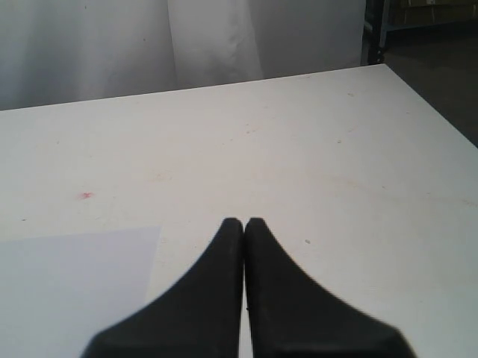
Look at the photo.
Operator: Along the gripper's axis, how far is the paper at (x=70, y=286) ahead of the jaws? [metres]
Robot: 0.172 metres
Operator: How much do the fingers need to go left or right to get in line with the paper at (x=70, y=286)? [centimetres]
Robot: left: 14.8 centimetres
